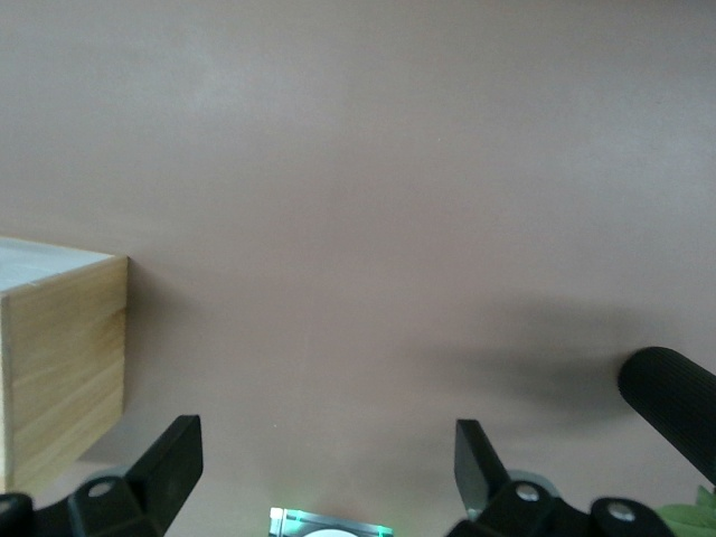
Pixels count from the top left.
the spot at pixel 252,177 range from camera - 56.3 centimeters
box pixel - 56,358
